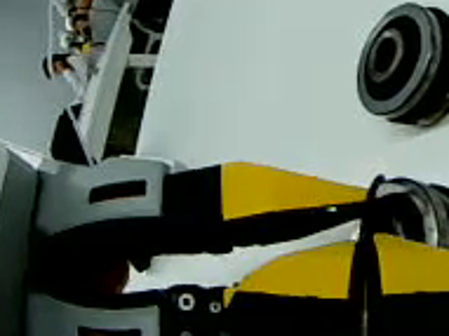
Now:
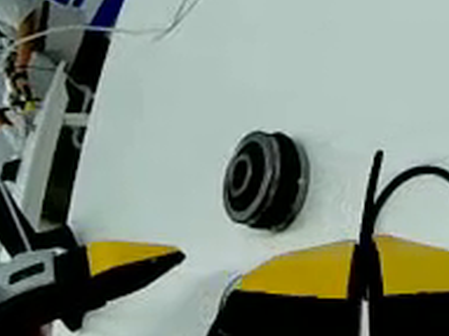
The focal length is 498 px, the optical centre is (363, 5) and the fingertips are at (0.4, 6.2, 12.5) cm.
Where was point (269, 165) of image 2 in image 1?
[427, 41]
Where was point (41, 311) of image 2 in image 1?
[134, 245]
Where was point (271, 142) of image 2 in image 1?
[427, 14]
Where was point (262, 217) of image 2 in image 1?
[414, 106]
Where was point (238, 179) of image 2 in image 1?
[383, 61]
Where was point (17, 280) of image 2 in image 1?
[102, 200]
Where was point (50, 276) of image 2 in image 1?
[155, 204]
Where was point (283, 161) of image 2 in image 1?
[444, 36]
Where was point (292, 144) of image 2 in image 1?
out of view
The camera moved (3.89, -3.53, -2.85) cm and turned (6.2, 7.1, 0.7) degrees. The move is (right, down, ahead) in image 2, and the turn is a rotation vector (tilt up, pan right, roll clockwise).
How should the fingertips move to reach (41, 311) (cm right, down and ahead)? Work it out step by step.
Same point in image 1: (134, 245)
Lens distortion: too large to triangulate
Depth ≈ 17.3 cm
Right of the camera ≈ -16.0 cm
Down from the camera ≈ 15.2 cm
From the fingertips = (right, down, depth) - fingertips = (-16.0, 15.2, 17.3) - (0.4, 6.2, 12.5) = (-16.4, 9.0, 4.8) cm
Between the fingers? no
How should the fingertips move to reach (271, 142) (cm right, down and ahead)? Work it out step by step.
Same point in image 1: (427, 14)
Lens distortion: small
Corrected for the turn = (427, 14) rotated by (-6.2, -7.1, -0.7) degrees = (366, 68)
Shift in x = 366 - 271 = 95 px
Pixels from centre = 366 - 363 = 3 px
Depth = (focal length × move right - pixels from centre × move ahead) / shift = (498 × 3.89 - 3 × (-2.85)) / 95 = (1937.22 - (-8.55)) / 95 = 1945.77 / 95 = 20.5 cm
Right of the camera ≈ -4.0 cm
Down from the camera ≈ 5.9 cm
From the fingertips = (right, down, depth) - fingertips = (-4.0, 5.9, 20.5) - (0.4, 6.2, 12.5) = (-4.4, -0.3, 8.0) cm
Between the fingers? no
